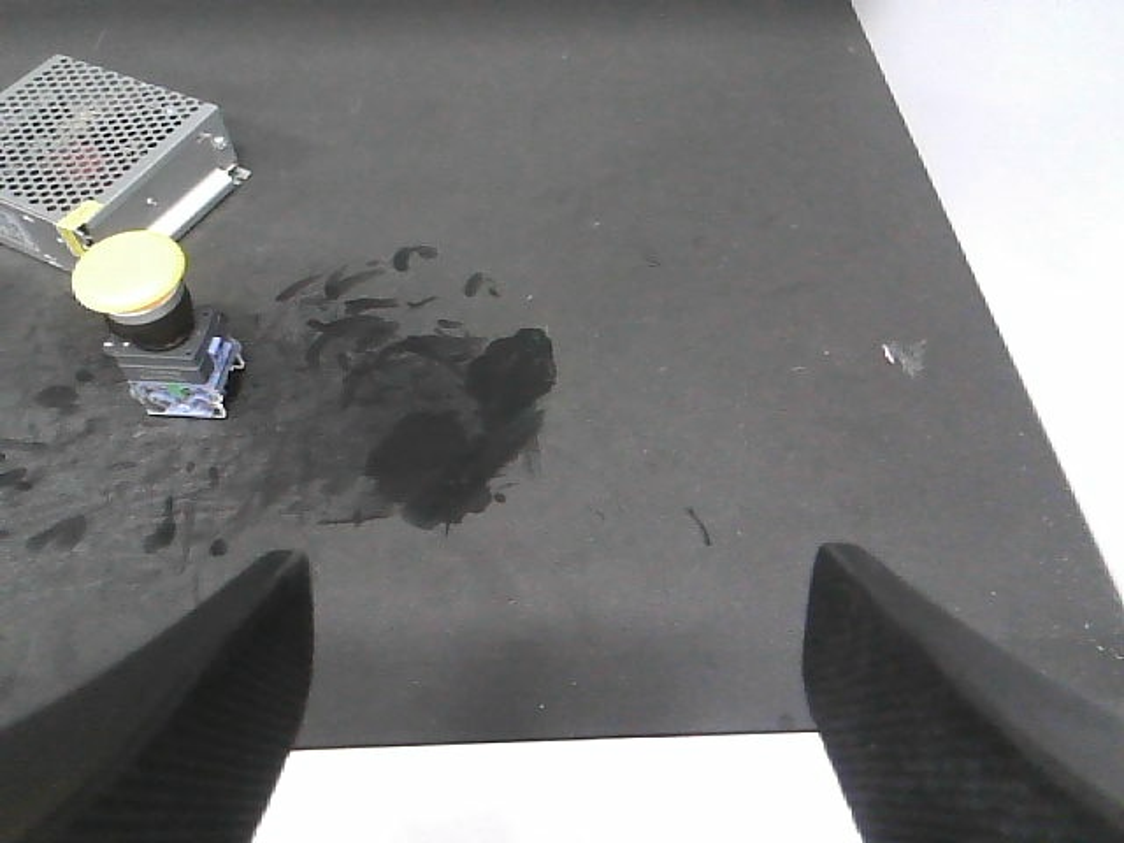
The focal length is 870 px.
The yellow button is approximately 0.04 metres in width.
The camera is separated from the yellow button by 0.31 metres.
